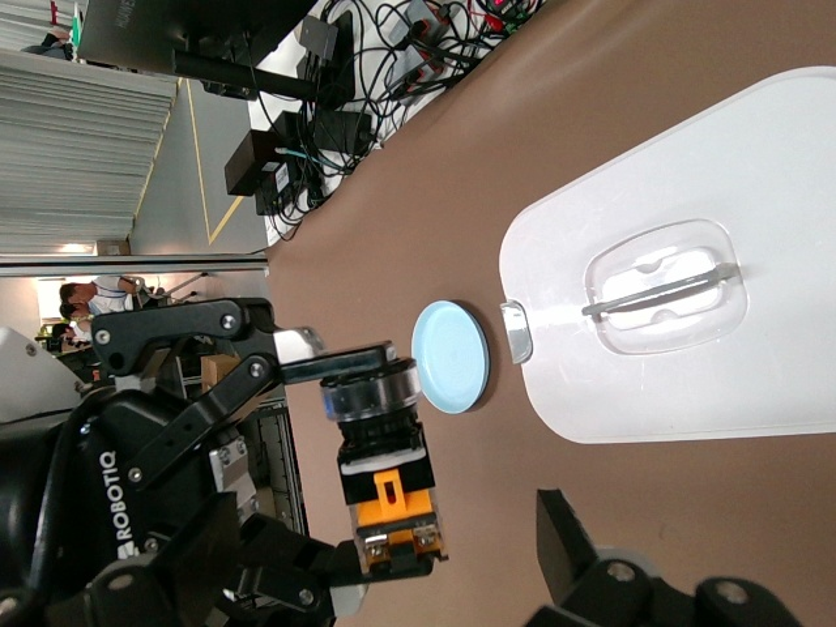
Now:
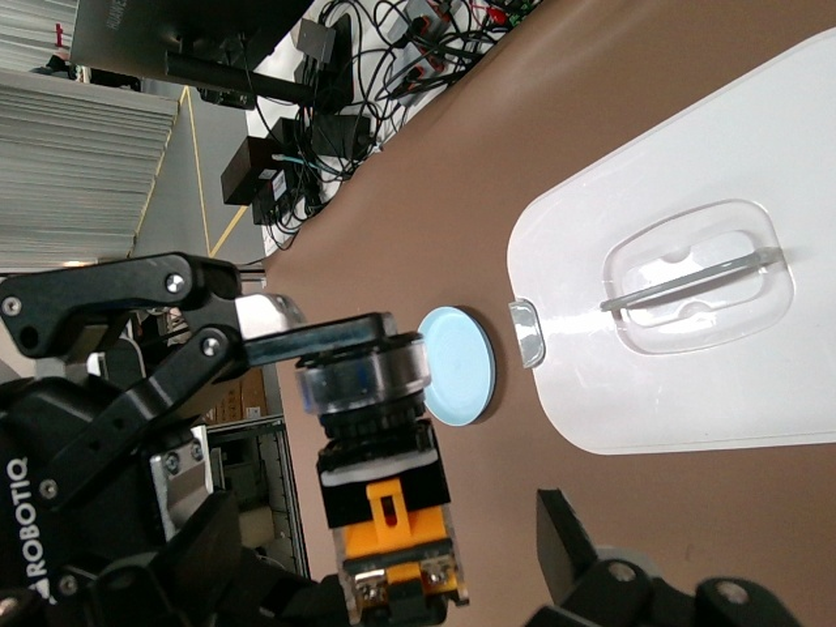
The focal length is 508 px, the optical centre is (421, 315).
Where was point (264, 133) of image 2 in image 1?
[266, 126]
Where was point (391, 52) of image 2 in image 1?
[392, 54]
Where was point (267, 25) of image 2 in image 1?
[271, 23]
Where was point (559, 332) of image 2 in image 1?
[545, 332]
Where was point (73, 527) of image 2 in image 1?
[151, 503]
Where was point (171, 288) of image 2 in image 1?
[226, 325]
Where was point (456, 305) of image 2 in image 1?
[453, 299]
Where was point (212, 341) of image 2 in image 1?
[257, 365]
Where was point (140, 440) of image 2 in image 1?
[202, 439]
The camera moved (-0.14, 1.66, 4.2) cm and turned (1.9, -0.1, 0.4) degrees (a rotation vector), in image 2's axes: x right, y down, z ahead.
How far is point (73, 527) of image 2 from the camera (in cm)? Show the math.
Match in image 1: (151, 503)
Lens distortion: small
With the camera's turn undone = (151, 503) rotated by (-1.9, 0.1, -0.4) degrees = (150, 524)
Shift in x = 150 - 73 = 77 px
Pixels from centre = 150 - 421 = -271 px
Depth = (focal length * move right - pixels from centre * move ahead) / shift = (508 * (-0.14) - (-271) * 4.2) / 77 = (-71.12 - (-1138.2)) / 77 = 1067.08 / 77 = 13.9 cm
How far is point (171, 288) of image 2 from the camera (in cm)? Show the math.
Match in image 1: (226, 325)
Lens distortion: small
With the camera's turn undone = (226, 325) rotated by (-1.9, 0.1, -0.4) degrees = (227, 343)
Shift in x = 227 - 171 = 56 px
Pixels from centre = 227 - 421 = -194 px
Depth = (focal length * move right - pixels from centre * move ahead) / shift = (508 * (-0.14) - (-194) * 4.2) / 56 = (-71.12 - (-814.8)) / 56 = 743.68 / 56 = 13.3 cm
